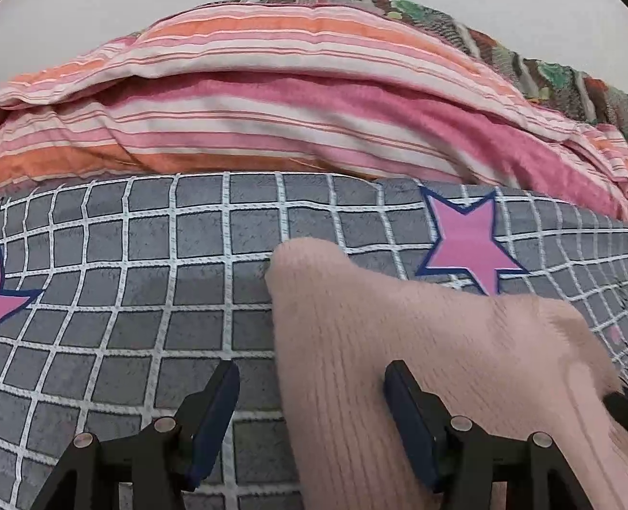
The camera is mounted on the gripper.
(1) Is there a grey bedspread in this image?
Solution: yep
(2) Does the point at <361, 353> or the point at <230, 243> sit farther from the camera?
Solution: the point at <230, 243>
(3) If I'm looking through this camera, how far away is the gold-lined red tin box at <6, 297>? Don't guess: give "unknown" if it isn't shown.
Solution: unknown
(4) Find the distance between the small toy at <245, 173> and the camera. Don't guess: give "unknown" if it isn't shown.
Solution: unknown
